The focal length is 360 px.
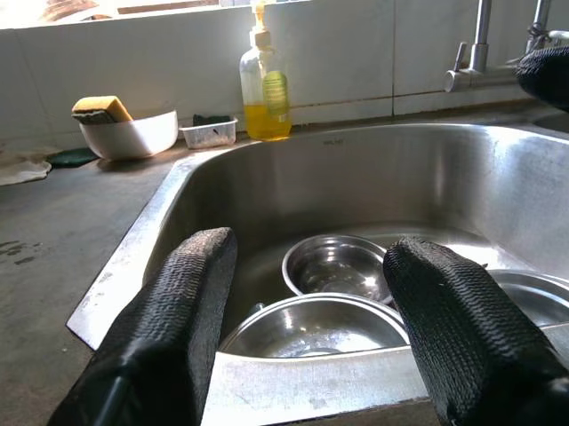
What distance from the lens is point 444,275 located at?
0.242ft

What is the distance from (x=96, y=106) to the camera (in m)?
0.456

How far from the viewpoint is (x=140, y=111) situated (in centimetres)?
57.8

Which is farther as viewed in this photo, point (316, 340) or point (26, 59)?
point (26, 59)

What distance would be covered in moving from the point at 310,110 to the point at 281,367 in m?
0.522

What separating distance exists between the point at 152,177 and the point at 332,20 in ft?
1.213

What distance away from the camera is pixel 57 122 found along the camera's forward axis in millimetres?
573

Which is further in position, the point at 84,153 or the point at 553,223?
the point at 84,153

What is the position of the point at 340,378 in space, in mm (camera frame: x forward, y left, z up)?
(131, -19, -61)

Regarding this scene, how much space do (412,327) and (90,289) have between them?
188mm

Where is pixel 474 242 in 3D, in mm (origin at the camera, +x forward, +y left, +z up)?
(549, -283, -48)

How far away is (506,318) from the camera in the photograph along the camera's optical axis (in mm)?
61

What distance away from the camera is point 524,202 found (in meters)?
0.467

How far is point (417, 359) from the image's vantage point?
0.087 m

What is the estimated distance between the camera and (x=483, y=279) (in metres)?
0.070

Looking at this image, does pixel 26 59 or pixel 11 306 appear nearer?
pixel 11 306

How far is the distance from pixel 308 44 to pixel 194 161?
27.1 cm
